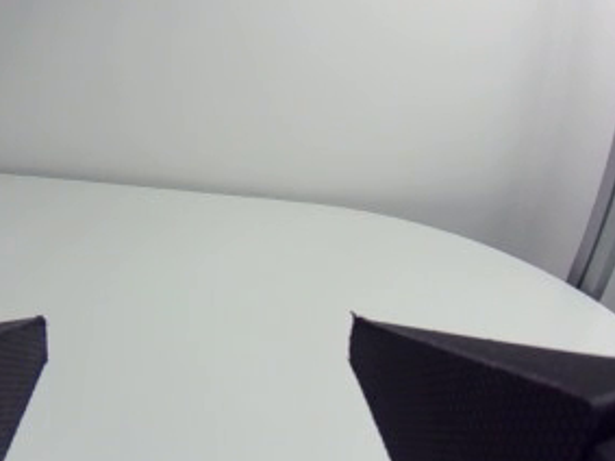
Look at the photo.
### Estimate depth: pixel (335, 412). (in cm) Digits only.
40.4

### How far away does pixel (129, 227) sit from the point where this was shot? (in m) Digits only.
0.634

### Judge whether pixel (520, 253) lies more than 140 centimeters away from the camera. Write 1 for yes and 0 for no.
0

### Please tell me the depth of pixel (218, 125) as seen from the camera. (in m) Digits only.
0.754

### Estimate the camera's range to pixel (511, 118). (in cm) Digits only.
80.0

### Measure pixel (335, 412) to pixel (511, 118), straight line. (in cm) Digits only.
62.0

